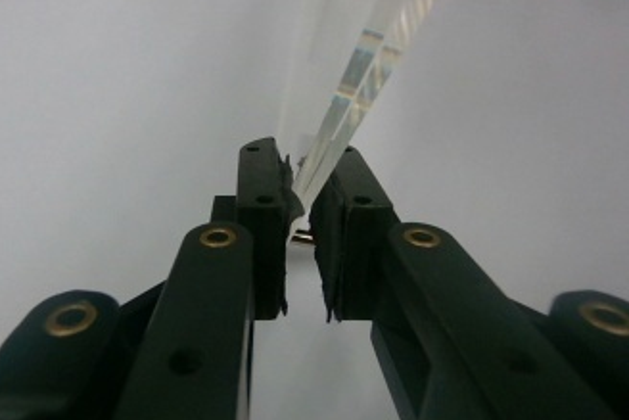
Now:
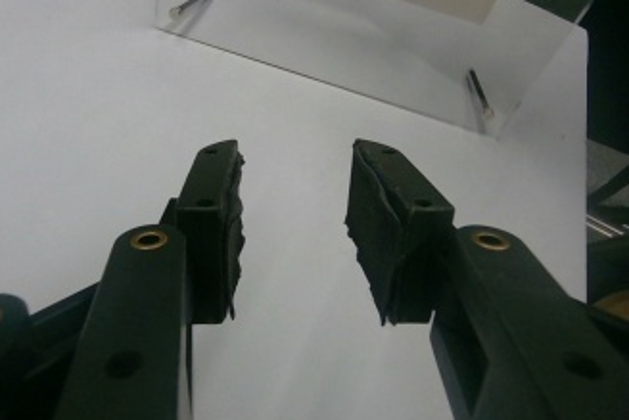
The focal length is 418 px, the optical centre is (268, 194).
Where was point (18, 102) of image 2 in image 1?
[186, 4]
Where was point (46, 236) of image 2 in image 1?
[253, 121]
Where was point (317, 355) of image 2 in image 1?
[560, 207]
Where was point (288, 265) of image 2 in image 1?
[505, 122]
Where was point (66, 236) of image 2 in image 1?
[271, 119]
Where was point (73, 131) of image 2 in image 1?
[246, 21]
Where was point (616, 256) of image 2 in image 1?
out of view
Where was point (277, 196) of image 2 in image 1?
[474, 54]
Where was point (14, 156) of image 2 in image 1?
[200, 53]
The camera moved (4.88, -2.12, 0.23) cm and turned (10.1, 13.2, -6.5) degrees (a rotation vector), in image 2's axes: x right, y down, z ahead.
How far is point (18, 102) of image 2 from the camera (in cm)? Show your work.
Same point in image 1: (186, 4)
Lens distortion: small
With the camera's turn undone = (186, 4) rotated by (-10.1, -13.2, 6.5) degrees = (107, 64)
Shift in x = 107 - 18 = 89 px
Pixels from centre = 107 - 268 = -161 px
Depth = (focal length · move right - pixels from centre · move ahead) / shift = (418 · 4.88 - (-161) · 0.23) / 89 = (2039.84 - (-37.03)) / 89 = 2076.87 / 89 = 23.3 cm
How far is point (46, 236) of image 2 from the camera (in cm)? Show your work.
Same point in image 1: (253, 121)
Lens distortion: small
With the camera's turn undone = (253, 121) rotated by (-10.1, -13.2, 6.5) degrees = (159, 188)
Shift in x = 159 - 46 = 113 px
Pixels from centre = 159 - 268 = -109 px
Depth = (focal length · move right - pixels from centre · move ahead) / shift = (418 · 4.88 - (-109) · 0.23) / 113 = (2039.84 - (-25.07)) / 113 = 2064.91 / 113 = 18.3 cm
